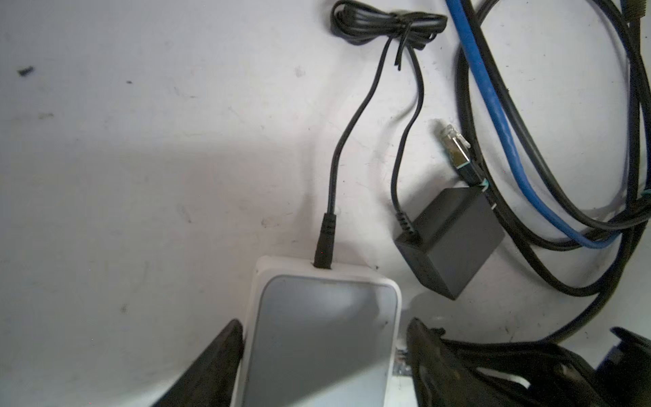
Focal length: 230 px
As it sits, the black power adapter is 2.5 centimetres tall.
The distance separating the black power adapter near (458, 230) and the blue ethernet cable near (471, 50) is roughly 10.0 centimetres.
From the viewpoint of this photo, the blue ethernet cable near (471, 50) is 13.5 centimetres away.
